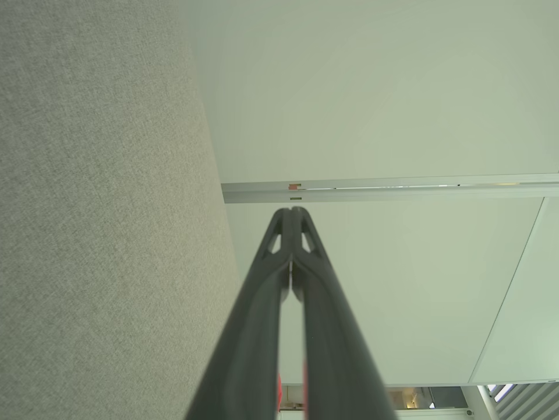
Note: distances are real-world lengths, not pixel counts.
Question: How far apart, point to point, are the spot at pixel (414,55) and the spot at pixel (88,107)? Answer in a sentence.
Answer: The spot at pixel (88,107) lies at a distance from the spot at pixel (414,55) of about 26.9 in.

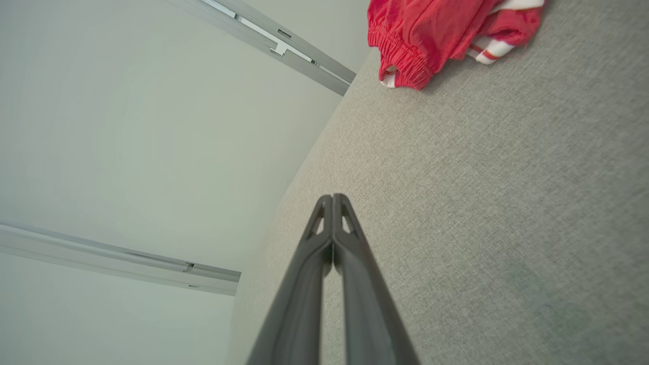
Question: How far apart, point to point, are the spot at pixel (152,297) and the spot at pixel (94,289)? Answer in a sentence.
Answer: The spot at pixel (94,289) lies at a distance from the spot at pixel (152,297) of about 7.6 in.

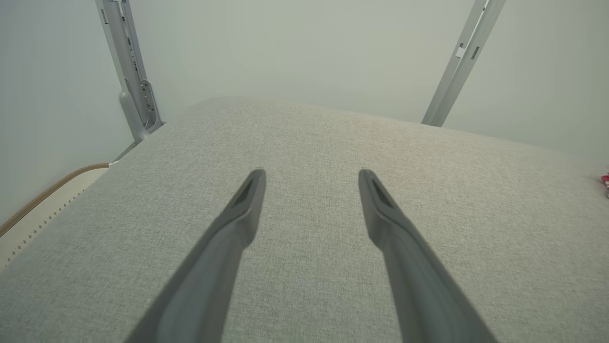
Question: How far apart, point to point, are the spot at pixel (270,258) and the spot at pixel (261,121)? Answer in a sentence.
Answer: The spot at pixel (261,121) lies at a distance from the spot at pixel (270,258) of about 9.8 in.

